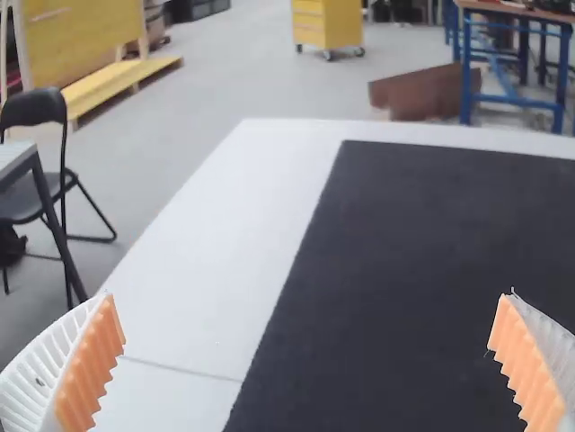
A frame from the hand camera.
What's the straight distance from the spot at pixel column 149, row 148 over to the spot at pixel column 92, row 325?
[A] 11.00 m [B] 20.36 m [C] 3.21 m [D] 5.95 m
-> [C] 3.21 m
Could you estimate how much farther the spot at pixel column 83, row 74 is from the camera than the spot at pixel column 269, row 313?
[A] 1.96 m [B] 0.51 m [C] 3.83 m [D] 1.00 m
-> [C] 3.83 m
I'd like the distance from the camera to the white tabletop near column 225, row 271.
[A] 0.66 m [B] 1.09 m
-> [A] 0.66 m
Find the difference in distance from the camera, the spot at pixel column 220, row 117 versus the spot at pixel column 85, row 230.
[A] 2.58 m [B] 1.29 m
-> [B] 1.29 m
